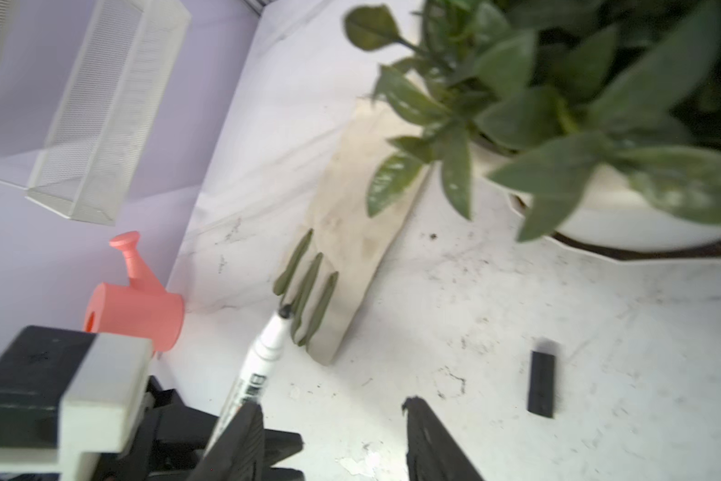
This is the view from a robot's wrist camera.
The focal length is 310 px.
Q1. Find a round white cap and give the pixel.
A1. Round white cap not found.

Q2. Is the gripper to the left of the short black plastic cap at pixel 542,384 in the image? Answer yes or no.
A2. Yes.

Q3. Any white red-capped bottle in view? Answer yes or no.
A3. No.

